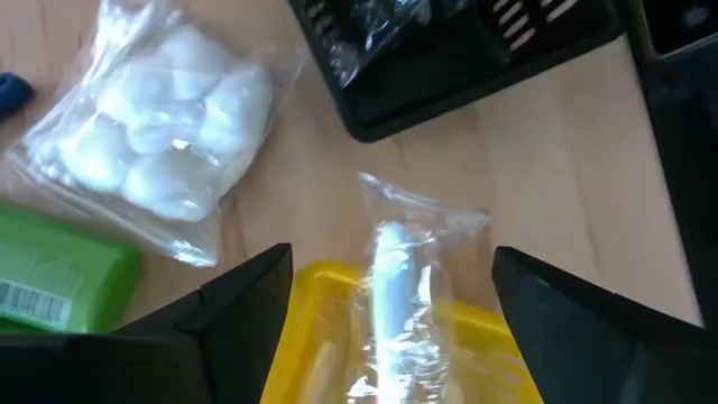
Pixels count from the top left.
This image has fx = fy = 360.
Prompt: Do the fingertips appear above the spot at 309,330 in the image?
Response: yes

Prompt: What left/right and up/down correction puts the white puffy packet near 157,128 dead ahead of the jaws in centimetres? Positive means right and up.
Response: (-8.7, +3.6)

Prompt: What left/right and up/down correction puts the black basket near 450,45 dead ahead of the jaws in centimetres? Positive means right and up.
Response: (+2.9, +6.7)

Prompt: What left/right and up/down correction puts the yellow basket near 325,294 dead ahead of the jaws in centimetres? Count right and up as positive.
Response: (-2.5, -3.2)

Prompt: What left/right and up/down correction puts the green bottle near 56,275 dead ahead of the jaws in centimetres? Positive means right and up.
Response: (-11.9, -1.2)

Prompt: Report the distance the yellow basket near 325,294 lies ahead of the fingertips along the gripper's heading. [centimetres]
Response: 3.4

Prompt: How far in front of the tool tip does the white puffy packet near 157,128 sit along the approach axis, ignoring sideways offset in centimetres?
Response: 4.1

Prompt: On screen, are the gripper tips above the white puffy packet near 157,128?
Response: no

